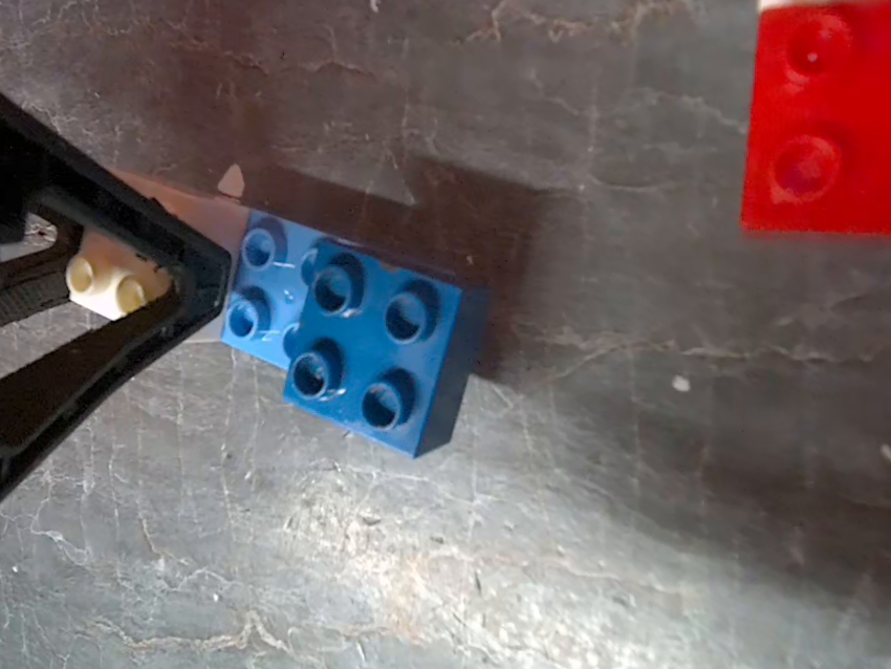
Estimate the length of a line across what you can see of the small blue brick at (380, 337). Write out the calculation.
True span ≈ 3.0 cm
Opposite edges: (350, 430), (404, 269)
Apparent span = √((404 − 350)² + (430 − 269)²) = 170 px
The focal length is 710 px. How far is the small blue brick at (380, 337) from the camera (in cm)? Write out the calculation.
Distance = focal length × true span ÷ apparent span = 710 × 3.0 ÷ 170 = 12.5 cm
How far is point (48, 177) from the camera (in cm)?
10.8
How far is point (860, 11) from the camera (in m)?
0.102
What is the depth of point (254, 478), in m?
0.196
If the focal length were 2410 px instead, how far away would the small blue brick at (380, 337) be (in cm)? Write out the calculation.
Distance = focal length × true span ÷ apparent span = 2410 × 3.0 ÷ 170 = 42.5 cm
